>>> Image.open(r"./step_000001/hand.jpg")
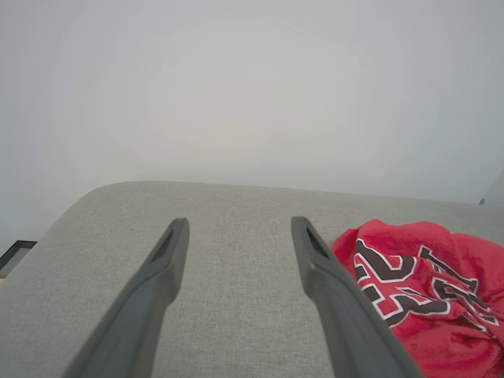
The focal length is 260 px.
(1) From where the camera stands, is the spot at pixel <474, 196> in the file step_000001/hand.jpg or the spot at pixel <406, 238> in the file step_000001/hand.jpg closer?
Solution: The spot at pixel <406, 238> in the file step_000001/hand.jpg.
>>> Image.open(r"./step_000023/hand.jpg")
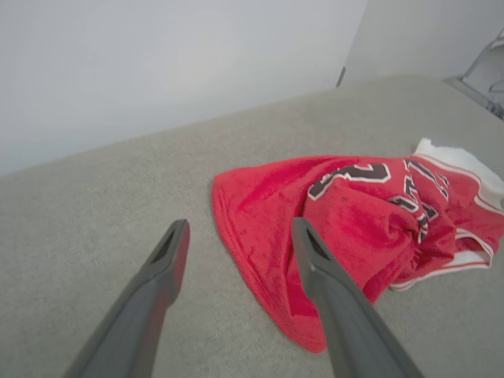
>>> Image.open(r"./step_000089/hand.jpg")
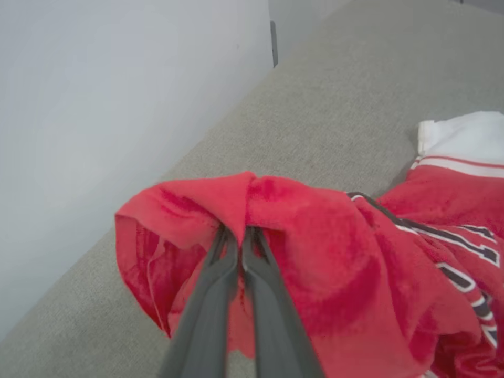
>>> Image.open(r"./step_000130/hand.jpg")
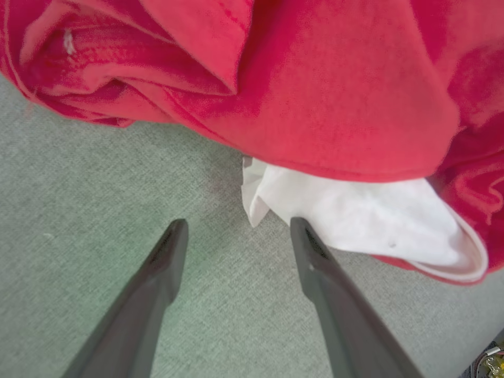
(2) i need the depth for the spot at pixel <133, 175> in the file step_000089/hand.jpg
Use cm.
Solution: 41.8cm.
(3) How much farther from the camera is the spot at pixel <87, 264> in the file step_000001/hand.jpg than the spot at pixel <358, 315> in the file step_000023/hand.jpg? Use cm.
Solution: 23.8cm.
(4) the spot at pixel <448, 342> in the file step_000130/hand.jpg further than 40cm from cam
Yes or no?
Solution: No.
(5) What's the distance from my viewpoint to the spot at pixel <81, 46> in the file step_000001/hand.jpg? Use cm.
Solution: 46.3cm.
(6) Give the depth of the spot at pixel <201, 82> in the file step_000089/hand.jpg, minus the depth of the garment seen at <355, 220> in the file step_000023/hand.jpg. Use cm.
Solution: 17.7cm.
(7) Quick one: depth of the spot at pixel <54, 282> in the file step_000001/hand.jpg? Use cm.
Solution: 28.2cm.
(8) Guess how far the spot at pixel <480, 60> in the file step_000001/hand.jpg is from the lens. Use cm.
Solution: 53.2cm.
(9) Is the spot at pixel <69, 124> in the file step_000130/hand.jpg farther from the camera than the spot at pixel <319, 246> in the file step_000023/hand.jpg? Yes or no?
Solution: Yes.
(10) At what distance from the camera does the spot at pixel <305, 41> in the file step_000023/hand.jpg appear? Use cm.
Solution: 57.6cm.
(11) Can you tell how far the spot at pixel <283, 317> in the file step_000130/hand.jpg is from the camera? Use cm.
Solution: 15.6cm.
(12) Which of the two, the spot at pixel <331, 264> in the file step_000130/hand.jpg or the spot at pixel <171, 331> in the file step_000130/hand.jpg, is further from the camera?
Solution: The spot at pixel <171, 331> in the file step_000130/hand.jpg.
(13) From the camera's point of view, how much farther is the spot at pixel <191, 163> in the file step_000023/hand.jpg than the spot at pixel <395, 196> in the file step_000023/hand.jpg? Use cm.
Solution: 9.8cm.
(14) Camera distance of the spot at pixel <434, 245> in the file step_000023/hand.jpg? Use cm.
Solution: 24.3cm.
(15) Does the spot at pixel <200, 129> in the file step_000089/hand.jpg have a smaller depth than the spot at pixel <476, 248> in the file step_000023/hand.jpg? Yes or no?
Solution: No.
